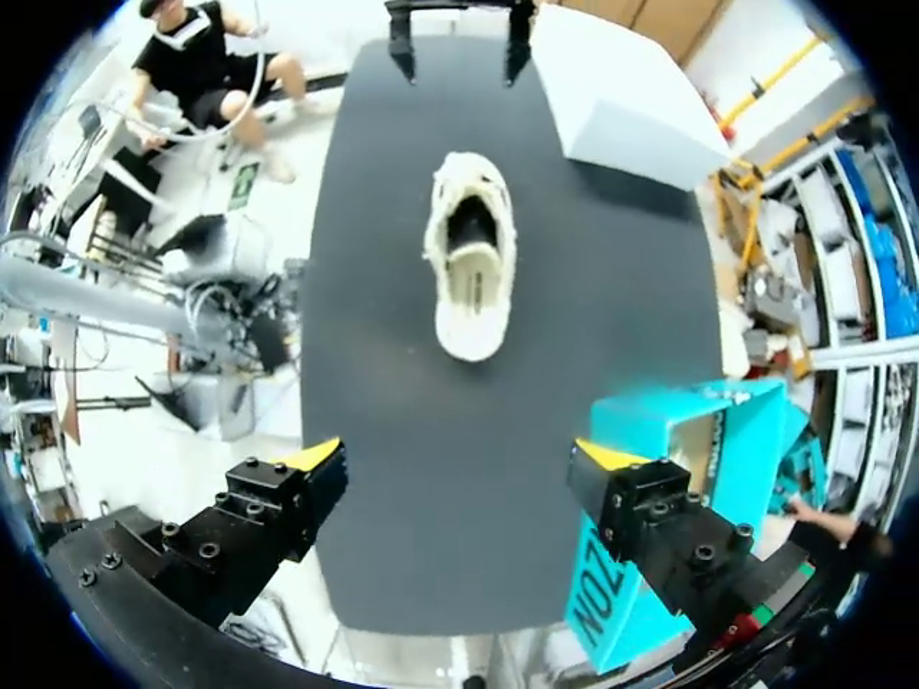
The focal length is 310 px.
width of the sneaker at pixel column 468, row 260 (cm) = 9.3
